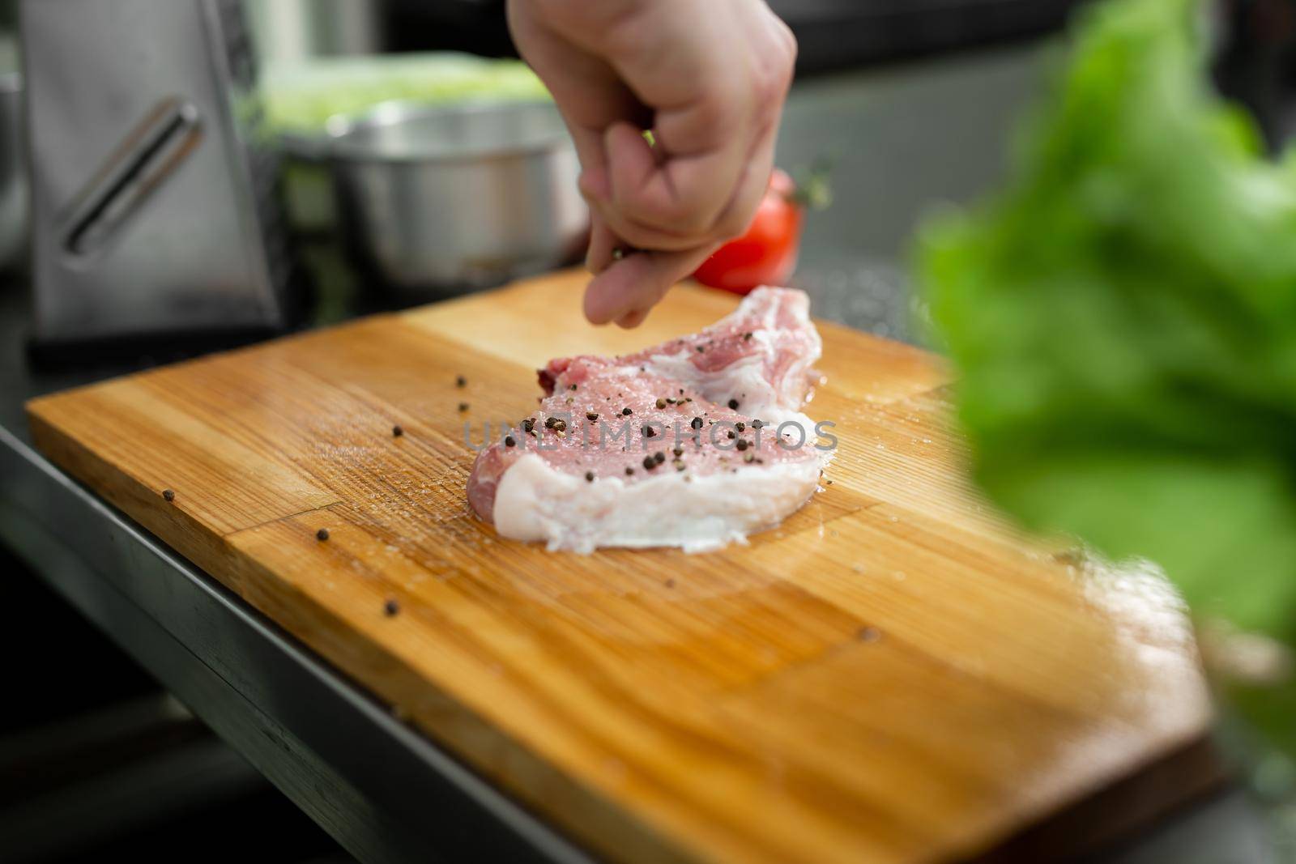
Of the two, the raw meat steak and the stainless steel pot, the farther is the stainless steel pot.
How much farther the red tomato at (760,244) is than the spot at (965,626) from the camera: 37 cm.
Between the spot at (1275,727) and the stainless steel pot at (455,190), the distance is 55 cm.
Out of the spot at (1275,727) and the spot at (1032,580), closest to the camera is the spot at (1275,727).
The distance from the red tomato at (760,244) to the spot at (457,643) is 43 cm.
